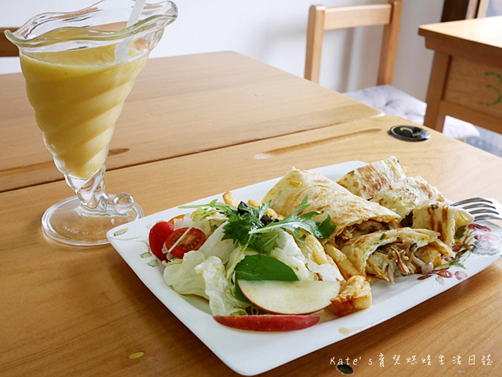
The picture puts the yellow drink at (78, 103) at a depth of 56.7 centimeters.
From where the picture was taken, the french fry at (352, 296) is about 51.0 centimeters away.
The french fry at (352, 296) lies at a distance from the folded crepe wrap at (329, 203) of about 11.4 centimeters.
The folded crepe wrap at (329, 203) is at a depth of 60.6 centimeters.
Of the sliced apple wedge at (267, 322) and pixel (412, 131), the camera is closer to the sliced apple wedge at (267, 322).
Measured from the camera, the farther of pixel (405, 281) and pixel (364, 144) is pixel (364, 144).
The estimated depth of the glass foot at (82, 223) from the camera is 62.7 centimeters.
From the lens, pixel (140, 27) is about 55.1 centimeters away.
